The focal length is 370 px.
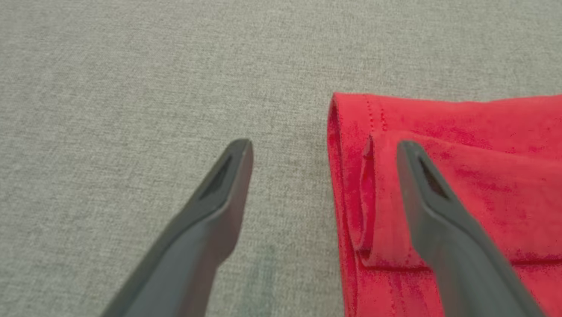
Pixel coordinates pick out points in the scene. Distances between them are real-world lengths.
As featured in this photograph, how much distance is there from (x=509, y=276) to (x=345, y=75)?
146mm

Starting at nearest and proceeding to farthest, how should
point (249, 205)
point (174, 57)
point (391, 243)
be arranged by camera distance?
1. point (391, 243)
2. point (249, 205)
3. point (174, 57)

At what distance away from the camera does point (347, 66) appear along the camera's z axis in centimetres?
19.8

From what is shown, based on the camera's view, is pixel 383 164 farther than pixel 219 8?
No

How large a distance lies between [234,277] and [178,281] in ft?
0.22

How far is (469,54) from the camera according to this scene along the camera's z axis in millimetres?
202

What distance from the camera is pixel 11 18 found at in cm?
24.6

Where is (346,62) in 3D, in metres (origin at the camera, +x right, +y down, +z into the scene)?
(0.038, -0.055, 0.200)

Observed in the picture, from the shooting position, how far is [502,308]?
0.200 ft

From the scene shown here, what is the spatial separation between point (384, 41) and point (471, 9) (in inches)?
3.19

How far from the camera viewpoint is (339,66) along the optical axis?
7.79 inches

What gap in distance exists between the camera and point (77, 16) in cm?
24.0

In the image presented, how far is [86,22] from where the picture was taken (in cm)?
23.5

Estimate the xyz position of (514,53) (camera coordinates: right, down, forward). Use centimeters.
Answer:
(14.2, -6.4, 20.2)

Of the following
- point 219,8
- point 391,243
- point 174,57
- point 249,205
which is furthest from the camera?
point 219,8

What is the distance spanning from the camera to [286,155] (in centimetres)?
16.3

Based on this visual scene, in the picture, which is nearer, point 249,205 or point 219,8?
point 249,205

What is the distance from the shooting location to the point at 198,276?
73mm

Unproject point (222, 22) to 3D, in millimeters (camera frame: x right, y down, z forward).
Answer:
(-37, -87, 228)

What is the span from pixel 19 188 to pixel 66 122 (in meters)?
0.04

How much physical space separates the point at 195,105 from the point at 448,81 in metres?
0.14

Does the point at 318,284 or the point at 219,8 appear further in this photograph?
the point at 219,8

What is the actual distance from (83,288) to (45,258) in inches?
0.82
